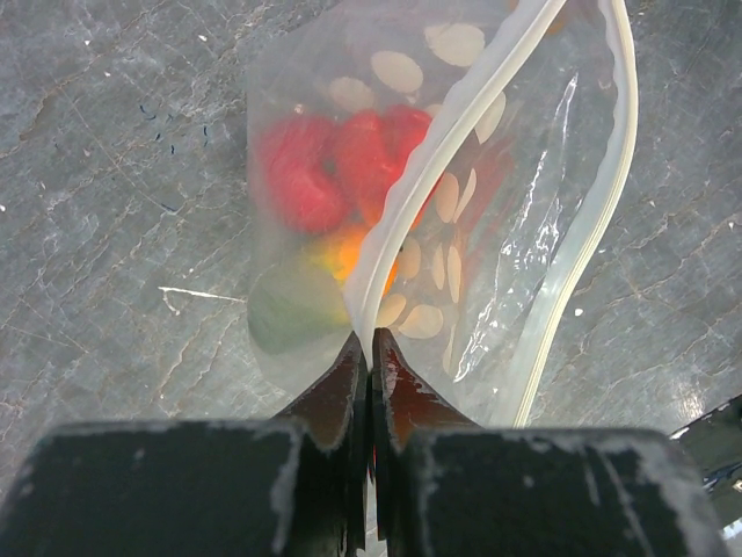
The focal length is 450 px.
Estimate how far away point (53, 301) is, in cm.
33.5
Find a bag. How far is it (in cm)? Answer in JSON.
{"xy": [383, 89], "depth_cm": 34.0}
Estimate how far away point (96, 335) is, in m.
0.342
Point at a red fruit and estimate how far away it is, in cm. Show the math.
Position in the image: (307, 197)
Endpoints: (292, 118), (313, 232)
Size in the image = √((313 − 292)² + (232 − 118)²) = 116 px
True size ≈ 8.6 cm
Depth = focal length × true size ÷ size in the image = 450 × 8.6 ÷ 116 = 33.4 cm
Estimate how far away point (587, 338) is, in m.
0.390
